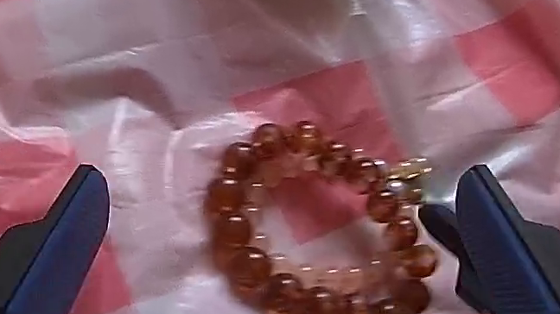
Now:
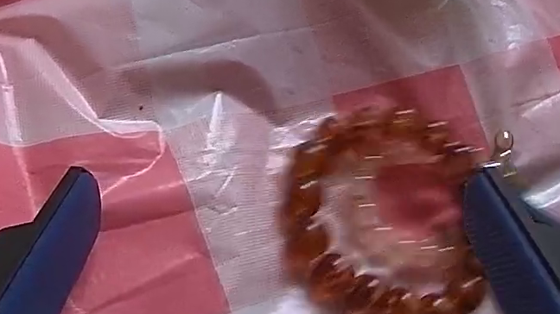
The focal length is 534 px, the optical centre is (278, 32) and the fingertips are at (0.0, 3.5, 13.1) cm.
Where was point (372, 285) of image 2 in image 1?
[289, 281]
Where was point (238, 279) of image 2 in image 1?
[142, 272]
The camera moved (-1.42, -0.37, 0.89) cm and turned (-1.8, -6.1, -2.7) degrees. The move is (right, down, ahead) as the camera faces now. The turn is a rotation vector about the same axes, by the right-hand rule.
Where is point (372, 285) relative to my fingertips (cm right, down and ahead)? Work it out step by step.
Same point in image 1: (289, 281)
Lens distortion: too large to triangulate
Depth ≈ 13.1 cm
Right of the camera ≈ 2.6 cm
Down from the camera ≈ 6.8 cm
From the fingertips = (right, down, depth) - fingertips = (2.6, 6.8, 13.1) - (0.0, 3.5, 13.1) = (2.6, 3.3, 0.0) cm
Would the fingertips close on that exact spot? no
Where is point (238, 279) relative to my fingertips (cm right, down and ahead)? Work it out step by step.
Same point in image 1: (142, 272)
Lens distortion: too large to triangulate
Depth ≈ 12.0 cm
Right of the camera ≈ -1.0 cm
Down from the camera ≈ 6.0 cm
From the fingertips = (right, down, depth) - fingertips = (-1.0, 6.0, 12.0) - (0.0, 3.5, 13.1) = (-1.0, 2.5, -1.1) cm
Would the fingertips close on that exact spot? no
